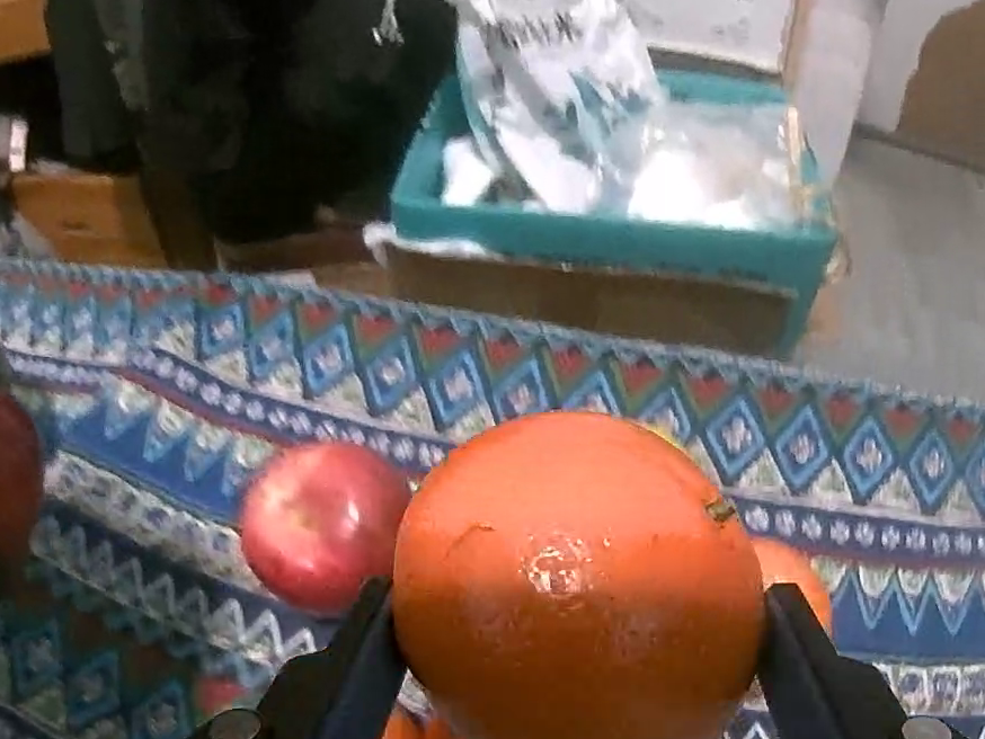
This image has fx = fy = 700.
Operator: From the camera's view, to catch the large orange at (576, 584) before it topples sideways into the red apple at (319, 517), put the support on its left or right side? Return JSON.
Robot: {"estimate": "left"}
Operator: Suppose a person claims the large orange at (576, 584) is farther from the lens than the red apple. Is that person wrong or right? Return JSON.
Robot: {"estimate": "wrong"}
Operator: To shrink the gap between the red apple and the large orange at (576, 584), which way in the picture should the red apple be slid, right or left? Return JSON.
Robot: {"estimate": "right"}
